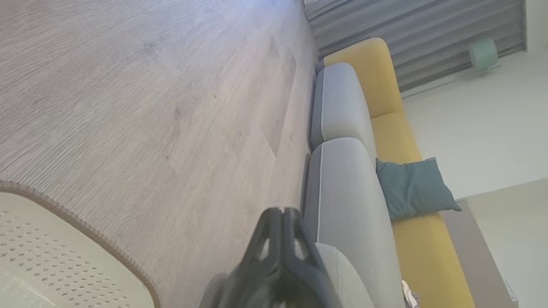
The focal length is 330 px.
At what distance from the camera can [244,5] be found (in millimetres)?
1706

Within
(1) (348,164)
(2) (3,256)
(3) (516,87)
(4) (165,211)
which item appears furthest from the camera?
(3) (516,87)

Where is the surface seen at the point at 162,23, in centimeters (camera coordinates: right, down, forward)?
(-32.1, -37.5, 98.1)

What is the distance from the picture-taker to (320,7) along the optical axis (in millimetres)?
3371

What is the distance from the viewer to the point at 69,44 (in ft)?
2.17

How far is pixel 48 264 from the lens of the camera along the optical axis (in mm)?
433

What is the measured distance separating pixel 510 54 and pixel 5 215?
4.19 meters

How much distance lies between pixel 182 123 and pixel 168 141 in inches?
3.64

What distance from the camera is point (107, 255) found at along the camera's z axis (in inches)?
16.78

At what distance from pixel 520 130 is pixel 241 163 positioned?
8.103 ft

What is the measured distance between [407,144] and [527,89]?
143.6 cm

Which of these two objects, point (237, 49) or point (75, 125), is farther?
point (237, 49)

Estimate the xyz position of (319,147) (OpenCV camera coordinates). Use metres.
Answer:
(0.258, -0.038, 1.882)

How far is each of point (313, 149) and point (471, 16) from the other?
245.9cm

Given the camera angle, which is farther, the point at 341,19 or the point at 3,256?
the point at 341,19

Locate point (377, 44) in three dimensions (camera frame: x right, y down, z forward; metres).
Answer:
(0.865, -0.923, 2.777)

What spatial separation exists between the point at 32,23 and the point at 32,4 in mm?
41

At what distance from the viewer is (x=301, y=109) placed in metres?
2.14

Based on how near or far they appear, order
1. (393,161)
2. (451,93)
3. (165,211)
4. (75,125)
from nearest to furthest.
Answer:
1. (75,125)
2. (165,211)
3. (393,161)
4. (451,93)

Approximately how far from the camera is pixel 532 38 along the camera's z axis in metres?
3.14

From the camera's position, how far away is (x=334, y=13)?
11.055ft

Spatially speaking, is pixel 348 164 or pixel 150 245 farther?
pixel 348 164

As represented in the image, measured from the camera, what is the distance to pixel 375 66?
276.8 cm
